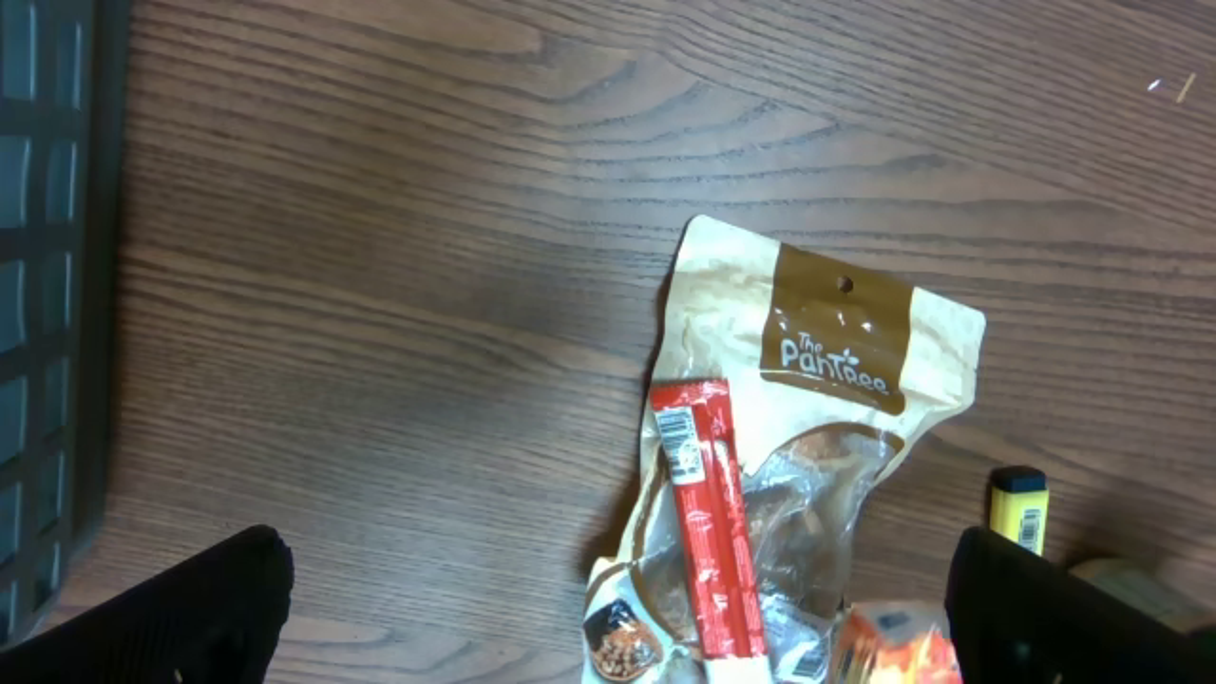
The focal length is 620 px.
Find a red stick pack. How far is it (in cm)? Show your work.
Pixel: (702, 504)
Endpoints: (680, 524), (744, 515)
Apparent span = √((744 - 680)² + (524 - 515)²) = 65 px
Actual span ≈ 2.8 cm
Distance = focal length × actual span / apparent span = 620 × 2.8 / 65 = 26.7 cm
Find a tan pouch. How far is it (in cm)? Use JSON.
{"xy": [835, 380], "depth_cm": 26.7}
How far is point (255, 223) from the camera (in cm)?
25.1
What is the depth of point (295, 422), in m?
0.272
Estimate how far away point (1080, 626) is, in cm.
6.8
